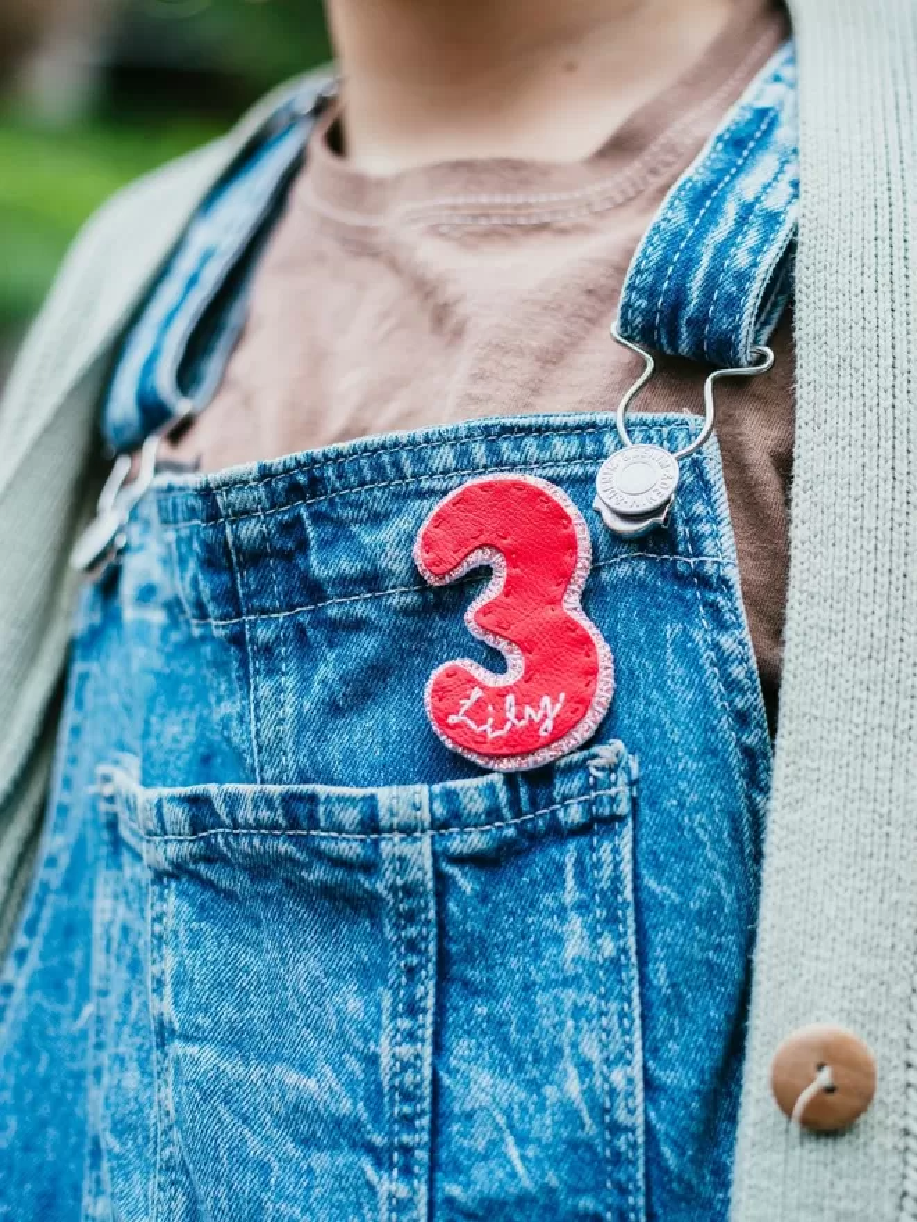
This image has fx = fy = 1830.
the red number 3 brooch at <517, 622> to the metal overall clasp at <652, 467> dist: 4.5 cm
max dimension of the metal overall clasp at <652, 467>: 5.2 cm
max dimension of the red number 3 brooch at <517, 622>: 6.5 cm
